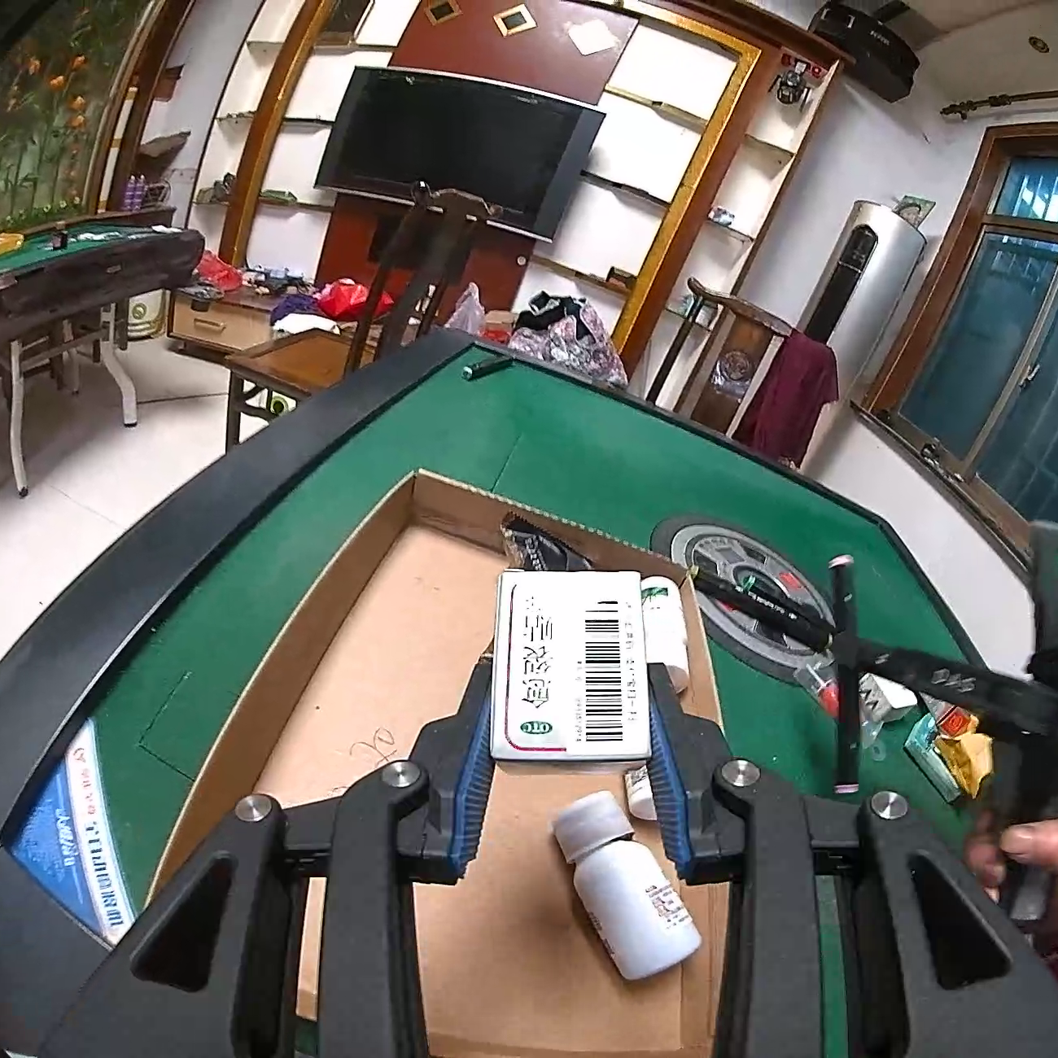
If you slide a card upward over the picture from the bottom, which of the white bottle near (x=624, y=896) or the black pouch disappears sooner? the white bottle
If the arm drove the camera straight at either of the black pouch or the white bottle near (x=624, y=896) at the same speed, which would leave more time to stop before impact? the black pouch
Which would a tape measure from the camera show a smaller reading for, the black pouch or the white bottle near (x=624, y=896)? the white bottle
